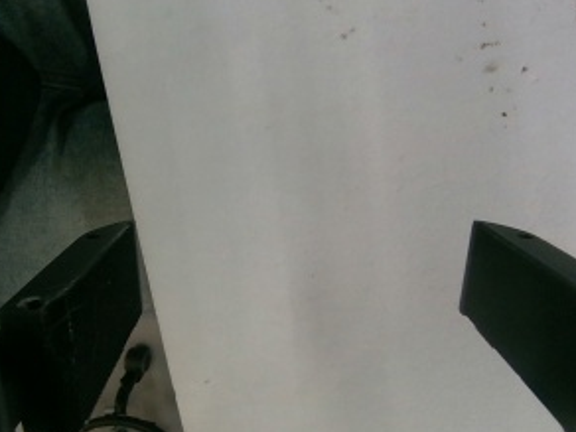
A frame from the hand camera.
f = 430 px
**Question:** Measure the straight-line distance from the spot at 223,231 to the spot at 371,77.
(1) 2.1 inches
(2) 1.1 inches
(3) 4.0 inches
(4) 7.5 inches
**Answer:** 3

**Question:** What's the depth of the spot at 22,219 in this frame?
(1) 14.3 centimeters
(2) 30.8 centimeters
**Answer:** 2

